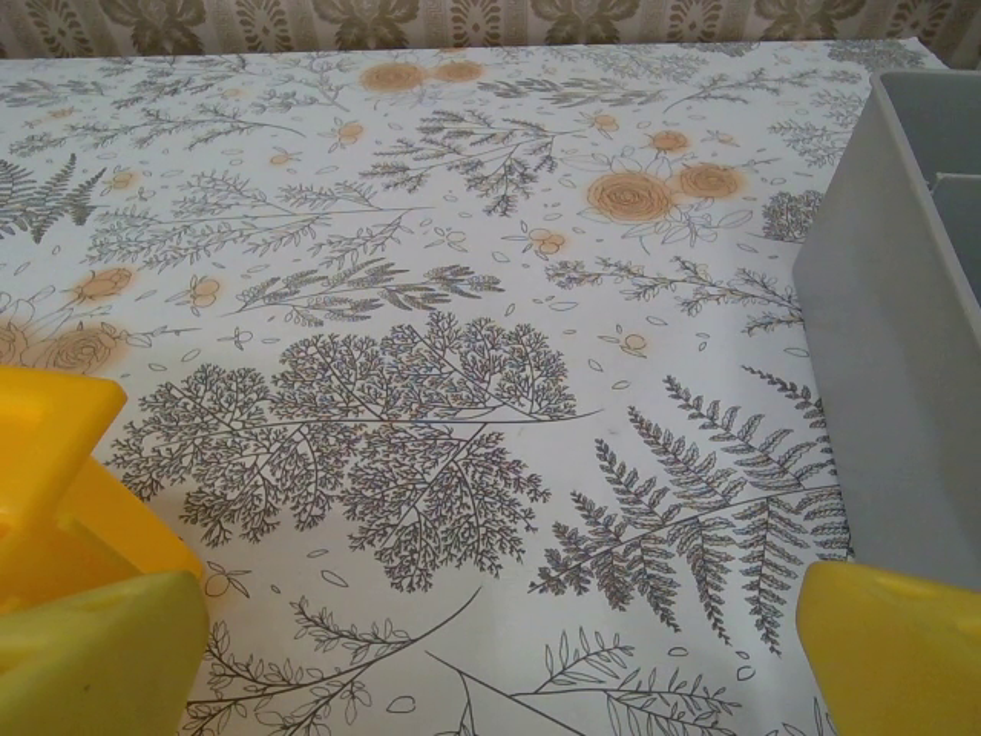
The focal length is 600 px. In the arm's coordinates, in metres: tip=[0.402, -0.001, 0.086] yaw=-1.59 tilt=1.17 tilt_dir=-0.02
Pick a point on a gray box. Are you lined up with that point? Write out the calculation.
Gray box: at (897, 338)
Going straight down, the gripper lands at: (508, 706)
Offset right in the picture: about 0.101 m
Offset up in the picture: about 0.067 m
Picture right, in the arm's axes = (cos(yaw), sin(yaw)) = (cos(-1.59), sin(-1.59)) = (-0.019, -1.000)
Picture up, in the arm's axes = (-sin(yaw), cos(yaw)) = (1.000, -0.019)
Move = offset right * picture right + offset up * picture up = 0.101 * (-0.019, -1.000) + 0.067 * (1.000, -0.019) = (0.065, -0.102) m
New position = tip + move = (0.402, -0.001) + (0.065, -0.102) = (0.467, -0.103) m
Distance to move = sqrt(0.065^2 + (-0.102)^2) = 0.121 m
Lined up (within 0.02 m)? 0.121 >= 0.02, so no
